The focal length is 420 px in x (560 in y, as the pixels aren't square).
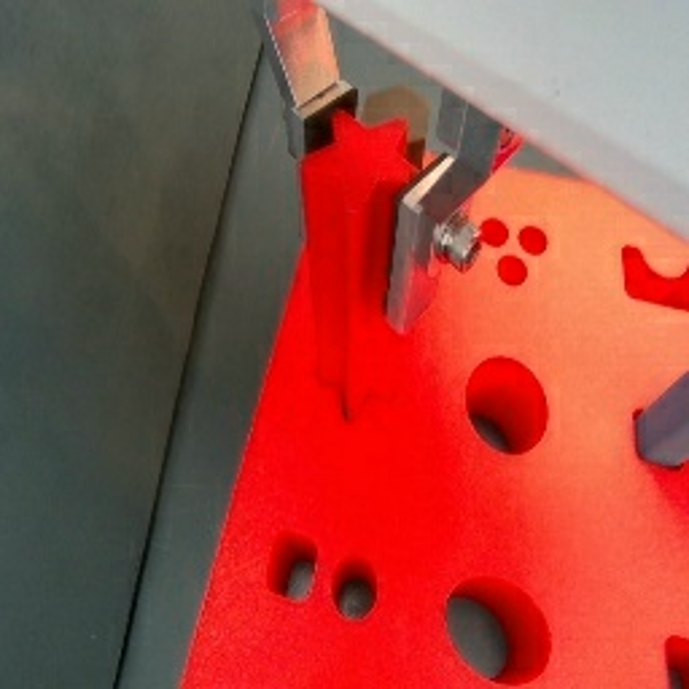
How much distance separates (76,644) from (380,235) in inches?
7.41

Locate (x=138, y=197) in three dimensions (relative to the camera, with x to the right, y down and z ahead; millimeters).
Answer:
(-120, -68, 254)

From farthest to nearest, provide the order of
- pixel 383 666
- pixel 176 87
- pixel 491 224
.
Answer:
pixel 176 87
pixel 491 224
pixel 383 666

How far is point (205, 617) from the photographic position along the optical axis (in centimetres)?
16.1

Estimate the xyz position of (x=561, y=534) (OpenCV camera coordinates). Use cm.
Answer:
(8.9, 5.6, 16.6)

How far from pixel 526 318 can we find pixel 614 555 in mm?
84

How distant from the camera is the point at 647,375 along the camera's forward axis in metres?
0.190

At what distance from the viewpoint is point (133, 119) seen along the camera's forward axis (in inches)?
10.35

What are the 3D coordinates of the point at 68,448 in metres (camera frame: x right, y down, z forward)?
(-0.128, 0.036, 0.199)

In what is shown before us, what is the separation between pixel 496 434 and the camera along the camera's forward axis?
22.7 centimetres

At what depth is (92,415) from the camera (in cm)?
21.1

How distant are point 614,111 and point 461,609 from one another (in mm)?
177

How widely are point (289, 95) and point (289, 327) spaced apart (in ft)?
0.316

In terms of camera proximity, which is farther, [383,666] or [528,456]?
[528,456]

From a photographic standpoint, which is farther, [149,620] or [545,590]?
[149,620]

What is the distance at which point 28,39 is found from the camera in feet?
0.741

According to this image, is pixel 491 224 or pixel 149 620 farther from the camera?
pixel 491 224

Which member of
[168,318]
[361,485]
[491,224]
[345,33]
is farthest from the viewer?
[345,33]

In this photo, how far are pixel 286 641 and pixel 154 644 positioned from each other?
0.286 feet

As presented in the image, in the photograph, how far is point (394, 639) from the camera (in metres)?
0.155

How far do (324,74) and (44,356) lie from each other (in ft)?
0.549

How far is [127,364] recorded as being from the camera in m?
0.229

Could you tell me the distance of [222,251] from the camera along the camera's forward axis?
11.54 inches
